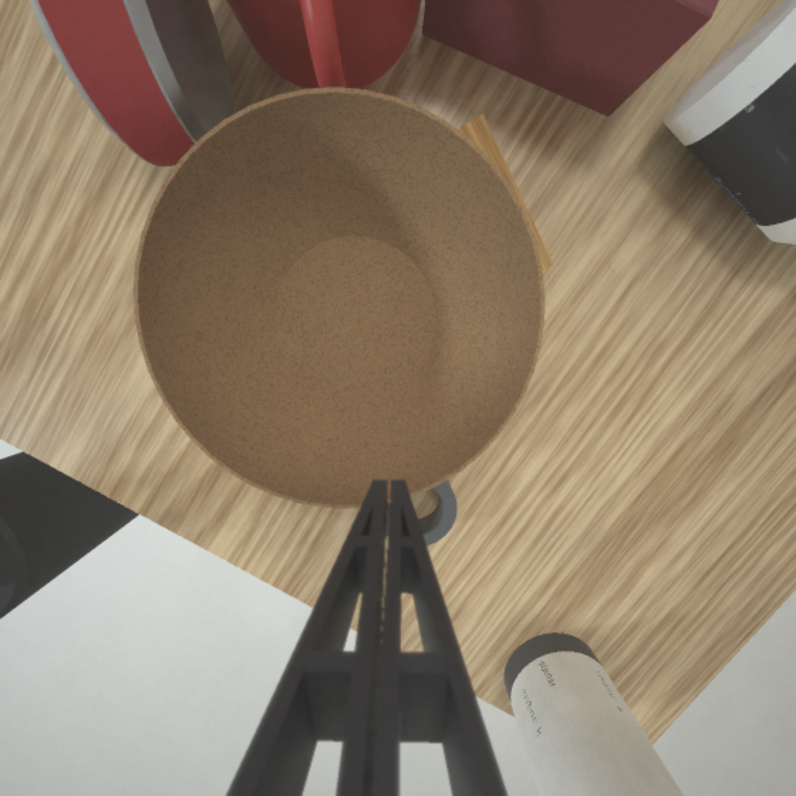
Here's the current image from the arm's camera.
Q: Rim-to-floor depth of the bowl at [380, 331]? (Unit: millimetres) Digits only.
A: 63
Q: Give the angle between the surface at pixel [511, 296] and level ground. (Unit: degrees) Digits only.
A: 69
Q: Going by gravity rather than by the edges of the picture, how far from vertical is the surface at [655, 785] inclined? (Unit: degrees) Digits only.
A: 1
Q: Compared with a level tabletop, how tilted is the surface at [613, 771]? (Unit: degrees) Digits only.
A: 90
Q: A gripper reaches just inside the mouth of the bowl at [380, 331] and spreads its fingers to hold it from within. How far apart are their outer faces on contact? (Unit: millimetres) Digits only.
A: 159
